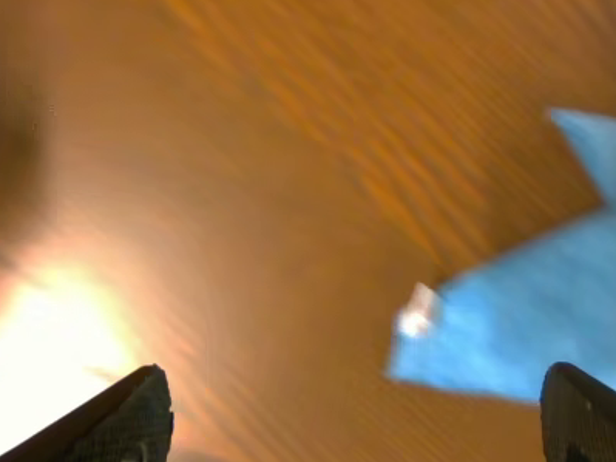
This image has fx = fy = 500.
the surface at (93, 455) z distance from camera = 2.8 in.
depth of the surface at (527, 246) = 13.2 in.
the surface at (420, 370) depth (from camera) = 13.0 in.
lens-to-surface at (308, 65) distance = 13.5 in.
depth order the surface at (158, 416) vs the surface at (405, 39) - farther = The surface at (405, 39).
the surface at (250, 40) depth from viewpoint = 13.5 in.
